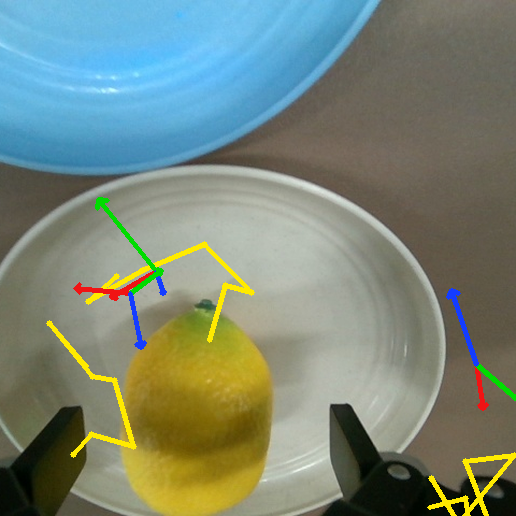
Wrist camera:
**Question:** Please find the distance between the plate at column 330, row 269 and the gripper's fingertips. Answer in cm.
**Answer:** 7.4

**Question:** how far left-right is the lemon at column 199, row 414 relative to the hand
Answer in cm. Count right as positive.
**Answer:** -0.2

